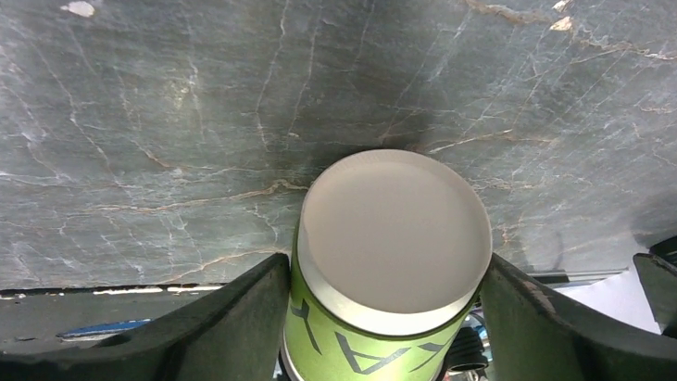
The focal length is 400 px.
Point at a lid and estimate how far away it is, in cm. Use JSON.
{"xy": [394, 236], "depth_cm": 11.7}
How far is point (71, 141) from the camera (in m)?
0.10
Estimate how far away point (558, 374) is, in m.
0.08
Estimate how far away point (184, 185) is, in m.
0.13
